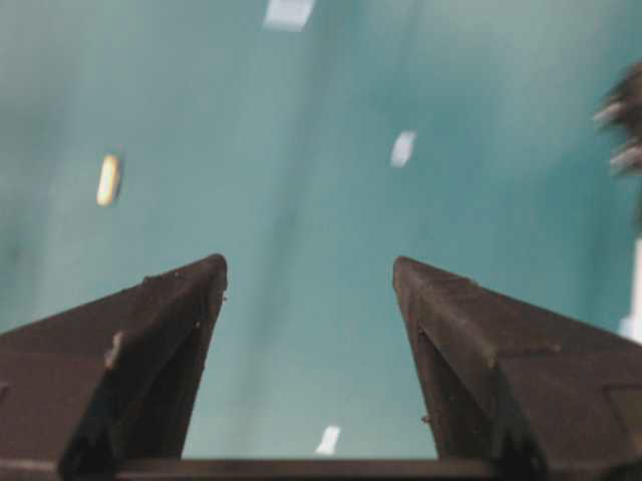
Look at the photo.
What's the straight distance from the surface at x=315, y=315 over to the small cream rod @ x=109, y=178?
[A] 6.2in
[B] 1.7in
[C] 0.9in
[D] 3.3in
[A]
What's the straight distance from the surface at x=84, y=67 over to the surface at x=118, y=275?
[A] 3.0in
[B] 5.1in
[B]
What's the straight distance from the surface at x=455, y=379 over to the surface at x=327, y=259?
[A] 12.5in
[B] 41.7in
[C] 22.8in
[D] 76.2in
[A]
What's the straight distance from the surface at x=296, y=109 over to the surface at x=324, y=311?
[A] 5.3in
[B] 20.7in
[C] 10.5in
[A]
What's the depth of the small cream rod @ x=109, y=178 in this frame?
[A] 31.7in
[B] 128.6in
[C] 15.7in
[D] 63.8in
[C]
